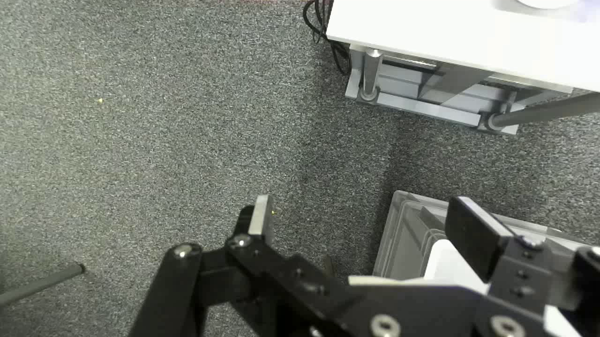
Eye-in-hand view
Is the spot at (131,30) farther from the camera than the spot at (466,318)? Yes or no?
yes
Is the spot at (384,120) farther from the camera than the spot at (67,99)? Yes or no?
no
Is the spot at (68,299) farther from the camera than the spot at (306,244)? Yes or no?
yes
